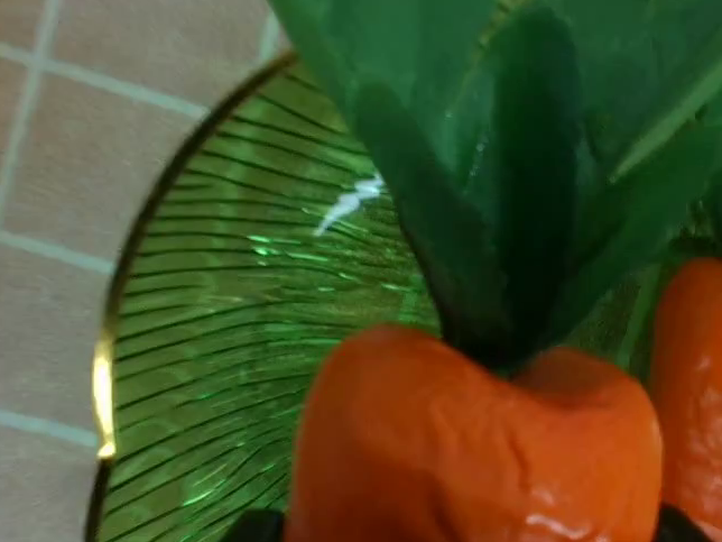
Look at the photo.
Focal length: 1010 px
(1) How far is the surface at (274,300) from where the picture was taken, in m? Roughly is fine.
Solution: 0.22
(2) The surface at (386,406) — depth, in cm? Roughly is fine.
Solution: 9
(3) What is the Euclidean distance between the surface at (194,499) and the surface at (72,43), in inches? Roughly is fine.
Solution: 4
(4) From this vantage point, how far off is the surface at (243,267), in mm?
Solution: 221
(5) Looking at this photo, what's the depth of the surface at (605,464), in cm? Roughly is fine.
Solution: 9
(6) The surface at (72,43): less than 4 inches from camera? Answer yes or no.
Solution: no
